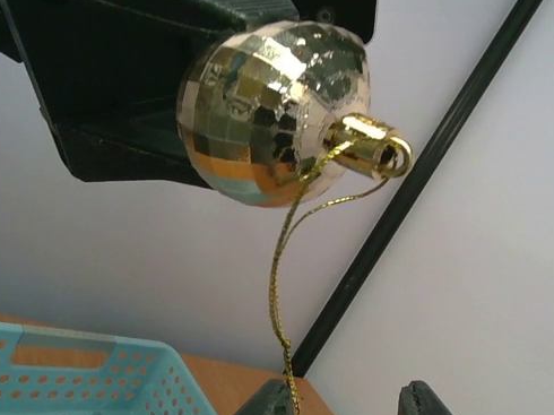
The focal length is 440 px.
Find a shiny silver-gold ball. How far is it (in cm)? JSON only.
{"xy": [262, 95], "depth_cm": 7.5}
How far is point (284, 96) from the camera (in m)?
0.074
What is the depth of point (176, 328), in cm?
70.1
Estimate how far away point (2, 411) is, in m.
0.375
